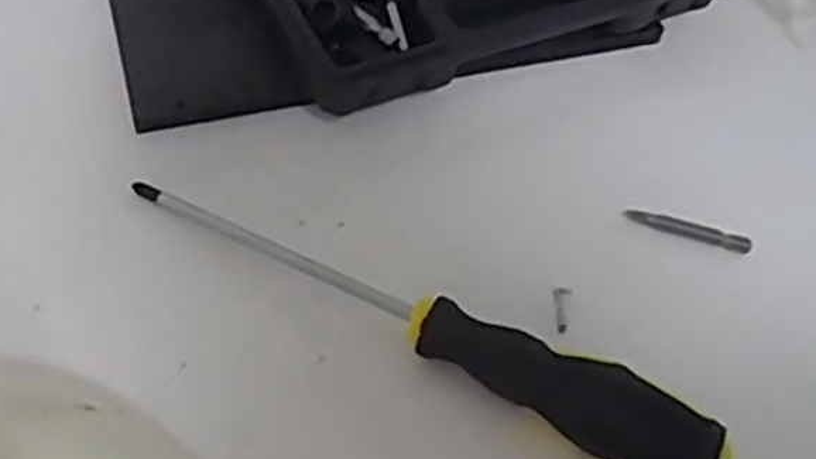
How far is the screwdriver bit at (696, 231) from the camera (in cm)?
37.0
